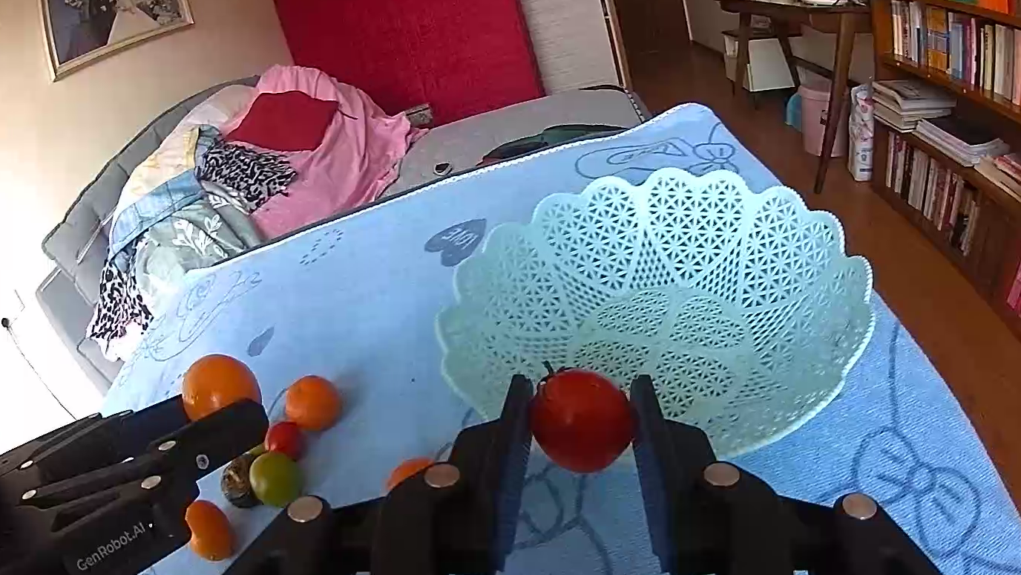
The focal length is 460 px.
### Compared with the orange fruit near (312, 400), which side edge of the frame is the small red tomato near (580, 417) closer to, right or left?
right

### Viewed from the camera, which direction does the small red tomato near (580, 417) move if it trades places with the orange fruit near (312, 400): right or left?
left

### If the lacy basket near (720, 290) were slid straight up to the top edge of the photo, would it still be in the left half?
no

